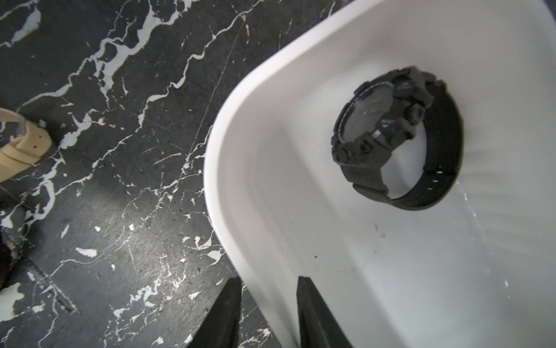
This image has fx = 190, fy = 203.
distance from camera to the surface at x=98, y=212, in metres? A rough figure will do. Answer in JSON.
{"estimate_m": 0.14}
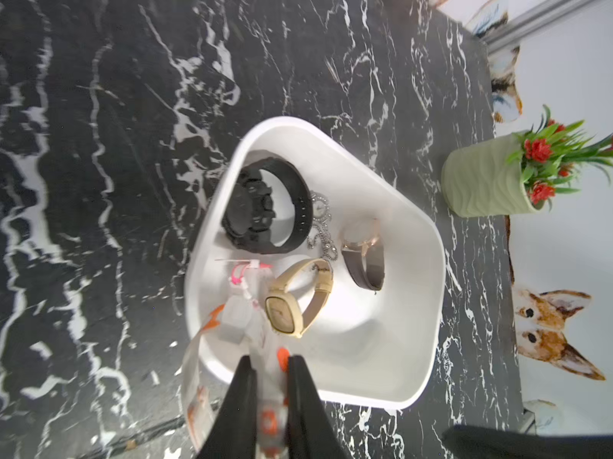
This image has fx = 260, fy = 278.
distance from camera to the surface at x=205, y=131, in metres? A rough figure will do. Answer in JSON.
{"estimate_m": 0.20}
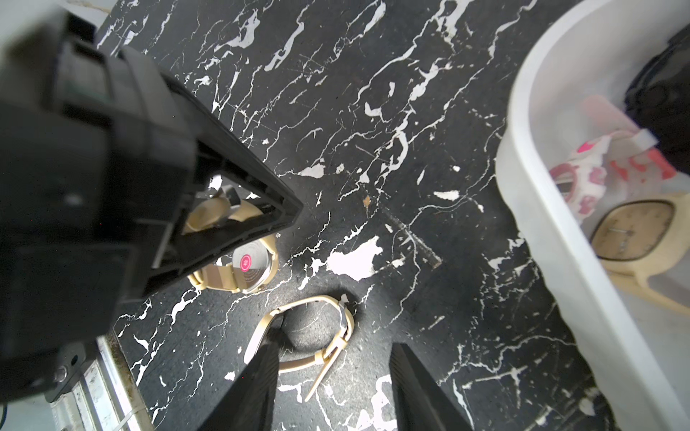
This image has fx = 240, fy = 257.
distance from camera to the surface at x=147, y=413, in metres? A rough figure will do. Answer in JSON.
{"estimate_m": 0.21}
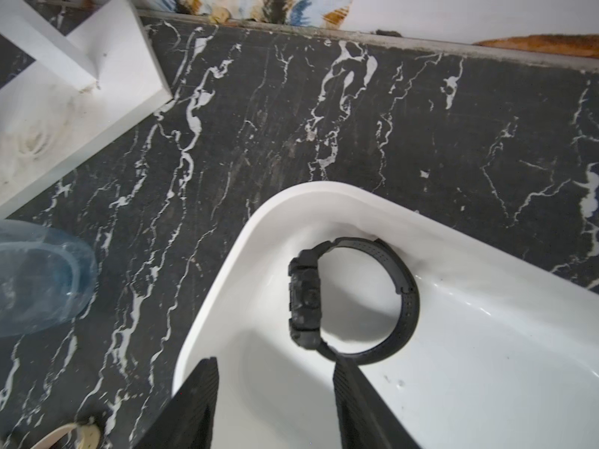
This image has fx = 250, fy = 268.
distance from camera to the surface at x=441, y=425, in metres? A rough figure will do. Answer in JSON.
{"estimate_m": 0.17}
